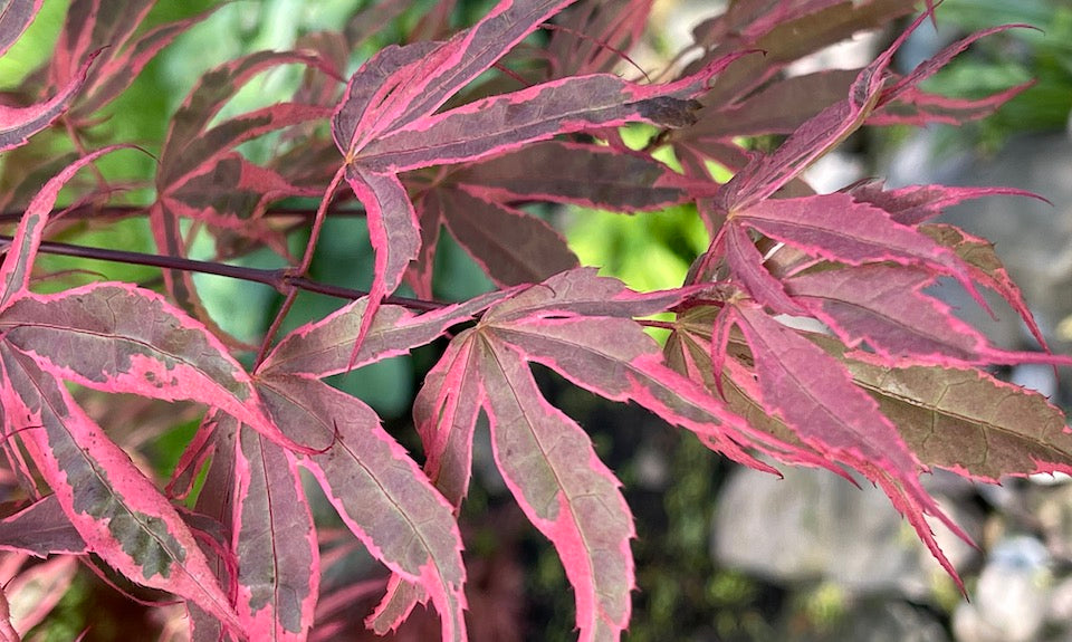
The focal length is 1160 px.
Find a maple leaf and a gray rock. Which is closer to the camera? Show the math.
Maple leaf: at (219, 168), depth ~ 19.4 cm
Gray rock: at (823, 533), depth ~ 65.7 cm
Comparison: 19.4 < 65.7
Closer to the camera: maple leaf
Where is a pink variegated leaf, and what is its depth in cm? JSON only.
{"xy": [535, 120], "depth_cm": 15.5}
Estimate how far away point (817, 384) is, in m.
0.143
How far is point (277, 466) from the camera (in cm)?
16.2
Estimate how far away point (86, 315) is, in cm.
15.5
